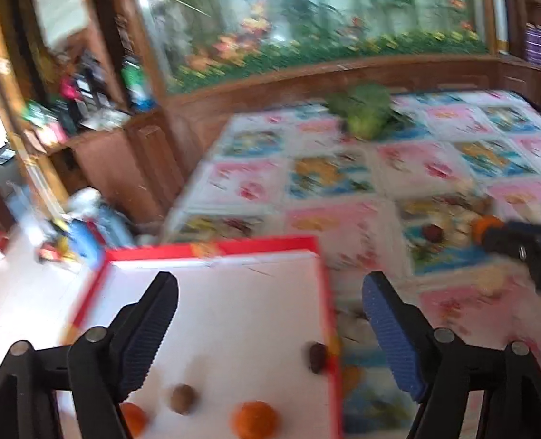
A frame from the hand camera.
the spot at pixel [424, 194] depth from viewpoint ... 34.6 cm.
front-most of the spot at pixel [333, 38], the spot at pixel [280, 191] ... The spot at pixel [280, 191].
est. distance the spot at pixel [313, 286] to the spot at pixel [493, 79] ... 156.3 cm.
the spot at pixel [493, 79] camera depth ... 105.0 cm.
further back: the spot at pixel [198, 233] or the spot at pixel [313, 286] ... The spot at pixel [198, 233].
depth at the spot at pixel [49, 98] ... 146.6 cm.
